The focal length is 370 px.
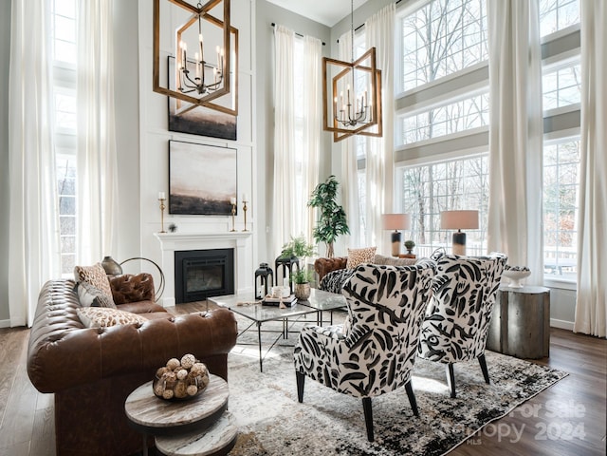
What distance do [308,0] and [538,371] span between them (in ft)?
22.8

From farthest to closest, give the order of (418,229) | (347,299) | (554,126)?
(418,229)
(554,126)
(347,299)

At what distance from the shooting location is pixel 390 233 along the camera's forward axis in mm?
6492

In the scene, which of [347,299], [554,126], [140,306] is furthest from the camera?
[554,126]

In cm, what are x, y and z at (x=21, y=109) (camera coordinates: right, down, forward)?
(-347, -145, 454)

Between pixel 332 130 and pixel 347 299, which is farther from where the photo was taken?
pixel 332 130

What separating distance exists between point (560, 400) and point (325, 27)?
7641 millimetres

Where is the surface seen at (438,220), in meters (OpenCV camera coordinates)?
(2.17, -0.11, 5.91)

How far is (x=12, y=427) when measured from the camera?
230cm

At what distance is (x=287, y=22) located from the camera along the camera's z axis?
7.20m

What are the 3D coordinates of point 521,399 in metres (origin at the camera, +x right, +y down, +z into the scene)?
(1.52, 1.19, 2.57)

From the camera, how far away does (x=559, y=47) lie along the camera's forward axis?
438 centimetres

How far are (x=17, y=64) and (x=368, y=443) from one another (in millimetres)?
5580

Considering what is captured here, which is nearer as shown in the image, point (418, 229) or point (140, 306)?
point (140, 306)

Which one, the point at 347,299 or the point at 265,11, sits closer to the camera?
the point at 347,299

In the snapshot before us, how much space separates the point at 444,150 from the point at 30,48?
5.77m

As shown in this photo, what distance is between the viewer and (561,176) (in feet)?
14.6

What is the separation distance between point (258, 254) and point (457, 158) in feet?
12.2

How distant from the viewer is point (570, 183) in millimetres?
4398

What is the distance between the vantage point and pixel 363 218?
7285 mm

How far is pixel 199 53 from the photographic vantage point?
3.33 meters

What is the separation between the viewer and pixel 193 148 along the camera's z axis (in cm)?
593

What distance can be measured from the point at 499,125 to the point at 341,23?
435 cm
